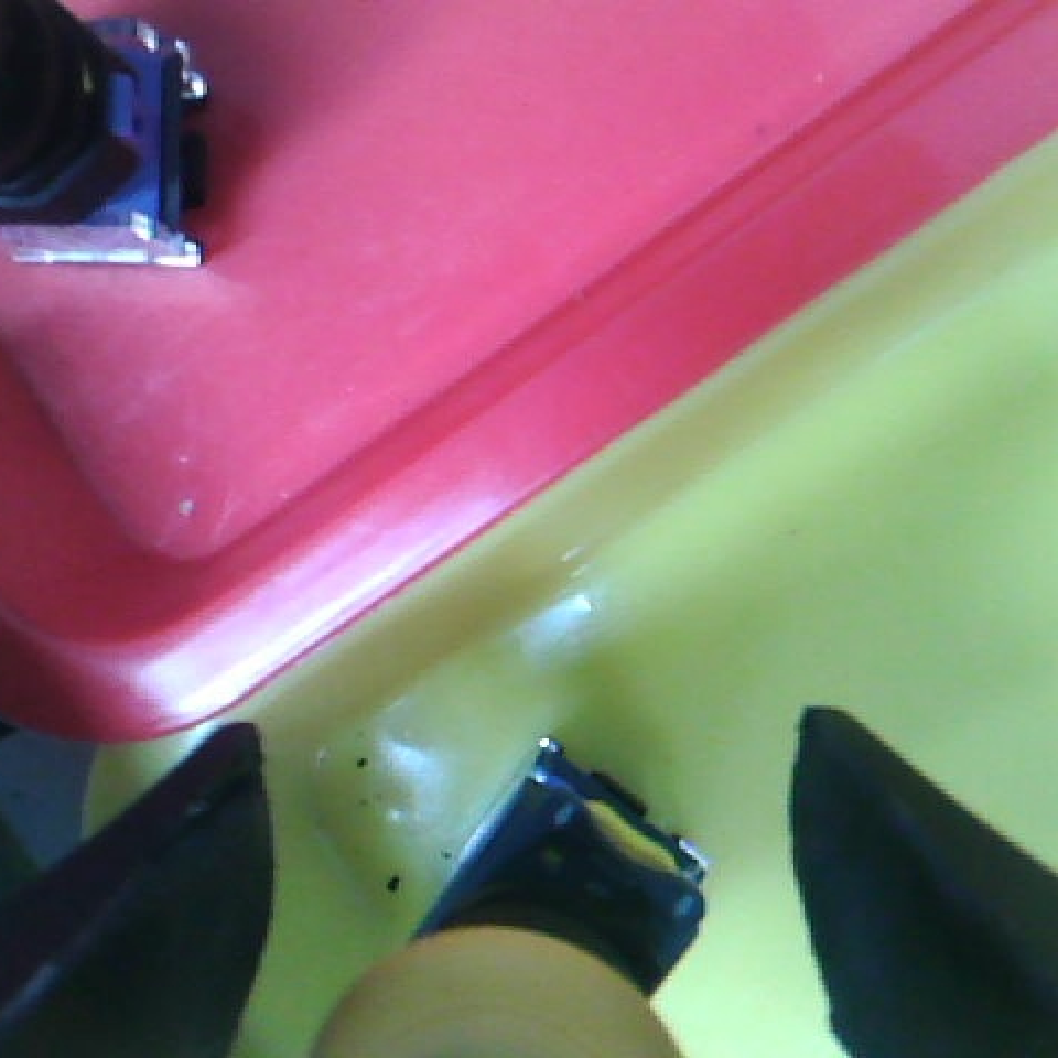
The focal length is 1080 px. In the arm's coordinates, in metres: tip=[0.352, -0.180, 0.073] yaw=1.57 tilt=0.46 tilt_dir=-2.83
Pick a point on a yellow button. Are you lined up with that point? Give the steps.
Yellow button: at (521, 981)
Going straight down, the gripper lands at: (590, 733)
Error right in the picture ≈ 0.000 m
Error up in the picture ≈ -0.013 m
Picture right, in the arm's axes = (cos(yaw), sin(yaw)) = (cos(1.57), sin(1.57)) = (0.001, 1.000)
Picture up, in the arm's axes = (-sin(yaw), cos(yaw)) = (-1.000, 0.001)
Move = error right · picture right + error up · picture up = 0.000 · (0.001, 1.000) + (-0.013) · (-1.000, 0.001) = (0.013, 0.000) m
New position = tip + move = (0.352, -0.180) + (0.013, 0.000) = (0.365, -0.180) m
Length of the move = √(0.013² + 0.000²) = 0.013 m
Lined up (within 0.02 m)? 0.013 < 0.02, so yes
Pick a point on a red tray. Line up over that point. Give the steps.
Red tray: at (488, 265)
Going straight down, the gripper lands at: (590, 733)
Error right in the picture ≈ -0.013 m
Error up in the picture ≈ 0.074 m
Picture right, in the arm's axes = (cos(yaw), sin(yaw)) = (cos(1.57), sin(1.57)) = (0.001, 1.000)
Picture up, in the arm's axes = (-sin(yaw), cos(yaw)) = (-1.000, 0.001)
Move = error right · picture right + error up · picture up = -0.013 · (0.001, 1.000) + 0.074 · (-1.000, 0.001) = (-0.074, -0.013) m
New position = tip + move = (0.352, -0.180) + (-0.074, -0.013) = (0.278, -0.193) m
Length of the move = √((-0.074)² + (-0.013)²) = 0.075 m
Already lined up (within 0.02 m)? 0.075 ≥ 0.02, so no
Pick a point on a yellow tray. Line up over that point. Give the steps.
Yellow tray: at (929, 486)
Going straight down, the gripper lands at: (590, 733)
Error right in the picture ≈ 0.053 m
Error up in the picture ≈ 0.036 m
Picture right, in the arm's axes = (cos(yaw), sin(yaw)) = (cos(1.57), sin(1.57)) = (0.001, 1.000)
Picture up, in the arm's axes = (-sin(yaw), cos(yaw)) = (-1.000, 0.001)
Move = error right · picture right + error up · picture up = 0.053 · (0.001, 1.000) + 0.036 · (-1.000, 0.001) = (-0.036, 0.053) m
New position = tip + move = (0.352, -0.180) + (-0.036, 0.053) = (0.316, -0.127) m
Length of the move = √((-0.036)² + 0.053²) = 0.064 m
Already lined up (within 0.02 m)? 0.064 ≥ 0.02, so no
